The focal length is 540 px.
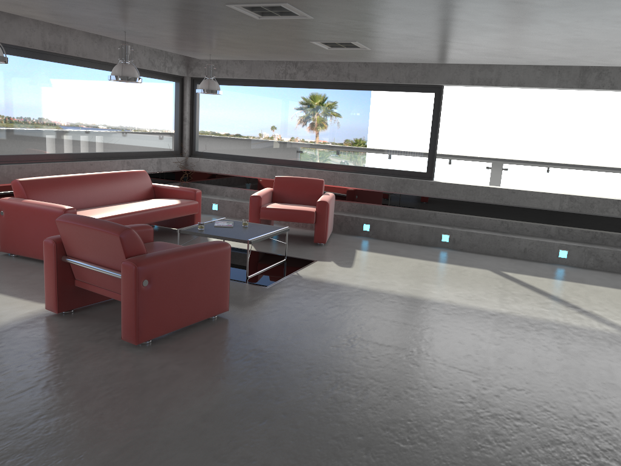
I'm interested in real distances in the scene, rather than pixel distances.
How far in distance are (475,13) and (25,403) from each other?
13.6 feet

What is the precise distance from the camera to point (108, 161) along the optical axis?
333 inches

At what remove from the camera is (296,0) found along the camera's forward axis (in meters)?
4.14

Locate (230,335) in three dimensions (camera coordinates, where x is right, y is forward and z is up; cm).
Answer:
(-65, 435, -83)

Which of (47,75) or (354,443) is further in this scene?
(47,75)

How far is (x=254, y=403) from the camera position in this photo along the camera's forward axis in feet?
10.9

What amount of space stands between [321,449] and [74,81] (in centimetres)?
693

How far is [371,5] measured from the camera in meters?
4.16

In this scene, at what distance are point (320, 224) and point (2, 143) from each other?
4322mm

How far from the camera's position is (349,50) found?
261 inches

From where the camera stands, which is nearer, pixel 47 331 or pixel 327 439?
pixel 327 439

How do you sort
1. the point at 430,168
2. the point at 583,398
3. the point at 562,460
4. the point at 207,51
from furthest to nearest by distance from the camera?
the point at 430,168
the point at 207,51
the point at 583,398
the point at 562,460

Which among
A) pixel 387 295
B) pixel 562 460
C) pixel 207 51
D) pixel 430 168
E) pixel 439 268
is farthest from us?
pixel 430 168

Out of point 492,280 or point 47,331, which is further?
point 492,280

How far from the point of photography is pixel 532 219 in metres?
8.10

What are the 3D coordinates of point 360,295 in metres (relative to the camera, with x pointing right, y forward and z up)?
(0.52, 5.64, -0.65)

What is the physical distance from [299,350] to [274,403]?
83 cm

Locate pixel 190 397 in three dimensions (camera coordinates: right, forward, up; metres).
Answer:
(-0.74, 3.34, -1.02)

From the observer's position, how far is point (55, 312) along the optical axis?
4475 mm

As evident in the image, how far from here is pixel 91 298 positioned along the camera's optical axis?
4.72 m

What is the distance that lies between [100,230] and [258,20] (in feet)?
8.20

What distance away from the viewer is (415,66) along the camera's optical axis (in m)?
8.42

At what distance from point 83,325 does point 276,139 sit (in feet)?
19.8
